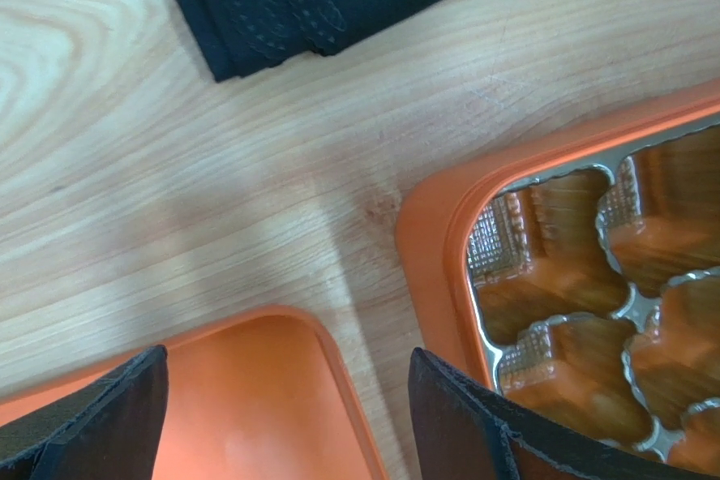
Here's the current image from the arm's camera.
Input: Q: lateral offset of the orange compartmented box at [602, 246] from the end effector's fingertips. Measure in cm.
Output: In the left-right direction, the orange compartmented box at [602, 246] is displaced from the claw by 9 centimeters to the right.
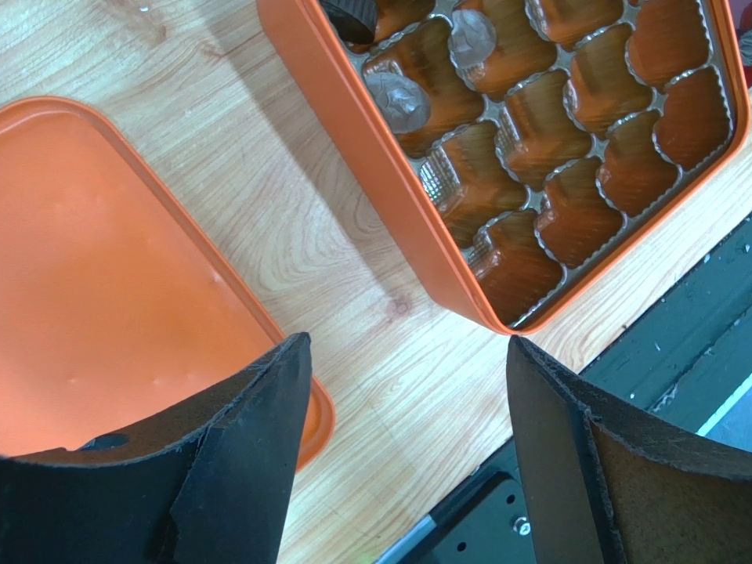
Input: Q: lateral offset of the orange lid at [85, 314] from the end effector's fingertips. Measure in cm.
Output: In the left-right direction, the orange lid at [85, 314] is displaced from the claw by 13 centimeters to the left.
